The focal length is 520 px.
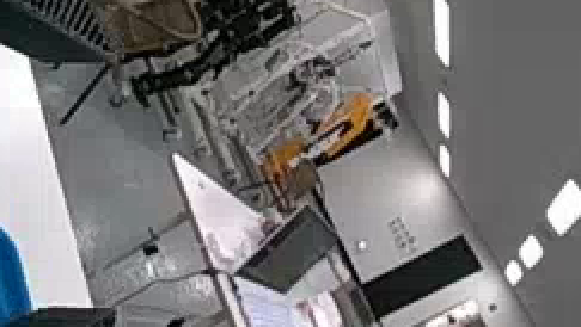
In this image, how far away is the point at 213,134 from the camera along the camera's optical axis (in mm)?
4843

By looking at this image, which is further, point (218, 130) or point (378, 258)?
point (378, 258)

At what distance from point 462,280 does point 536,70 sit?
191.48 inches

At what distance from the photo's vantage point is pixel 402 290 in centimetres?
820.4

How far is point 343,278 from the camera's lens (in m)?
1.507

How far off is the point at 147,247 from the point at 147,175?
185.7 centimetres

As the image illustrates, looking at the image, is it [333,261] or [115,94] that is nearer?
[333,261]

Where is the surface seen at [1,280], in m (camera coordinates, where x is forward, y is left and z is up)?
(0.320, 0.180, -0.073)

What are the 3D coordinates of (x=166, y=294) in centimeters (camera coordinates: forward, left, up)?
(257.0, 61.9, -65.8)

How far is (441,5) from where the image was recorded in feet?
17.837

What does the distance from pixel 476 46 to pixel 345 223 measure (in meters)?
3.952

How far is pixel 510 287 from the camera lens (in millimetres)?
8088

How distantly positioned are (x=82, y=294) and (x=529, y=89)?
4.574 m

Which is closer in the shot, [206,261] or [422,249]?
[206,261]

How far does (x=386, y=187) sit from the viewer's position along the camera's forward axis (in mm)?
8297

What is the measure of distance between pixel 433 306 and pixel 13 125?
8.351 metres

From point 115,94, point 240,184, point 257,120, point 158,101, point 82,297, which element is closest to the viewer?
point 82,297

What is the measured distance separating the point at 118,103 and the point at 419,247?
619.4cm

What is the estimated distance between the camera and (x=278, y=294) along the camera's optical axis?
1.414 m

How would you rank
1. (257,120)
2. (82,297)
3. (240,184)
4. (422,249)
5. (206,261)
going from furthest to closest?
(422,249) > (257,120) > (240,184) > (206,261) > (82,297)

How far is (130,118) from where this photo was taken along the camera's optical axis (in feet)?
10.696

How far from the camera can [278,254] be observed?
123.5 cm

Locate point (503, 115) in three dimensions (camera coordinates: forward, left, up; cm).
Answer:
(528.8, -217.3, 48.6)
